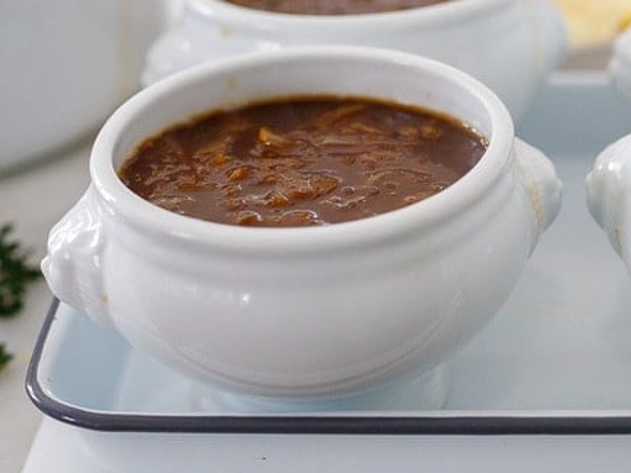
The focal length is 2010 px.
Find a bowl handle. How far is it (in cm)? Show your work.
Position in the image: (79, 259)
Opposite edges: (83, 311), (85, 191)
Size in pixels = sqrt((85 - 83)**2 + (311 - 191)**2) = 120 px
Actual size ~ 3.6 cm
Depth = focal length * actual size / size in pixels = 2010 * 3.6 / 120 = 60.3 cm
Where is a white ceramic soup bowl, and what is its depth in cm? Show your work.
Position in the image: (306, 275)
Opposite edges: (43, 270), (555, 209)
Size in pixels = sqrt((555 - 43)**2 + (270 - 209)**2) = 516 px
Actual size ~ 15.2 cm
Depth = focal length * actual size / size in pixels = 2010 * 15.2 / 516 = 59.2 cm
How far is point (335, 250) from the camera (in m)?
0.57
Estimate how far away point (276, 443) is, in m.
0.61
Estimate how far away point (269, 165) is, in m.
0.65
